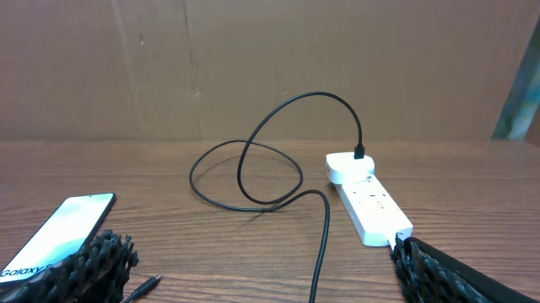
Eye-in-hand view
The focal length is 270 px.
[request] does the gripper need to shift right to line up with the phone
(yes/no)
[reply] no
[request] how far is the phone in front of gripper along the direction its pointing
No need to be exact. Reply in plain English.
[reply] About 0.21 metres.
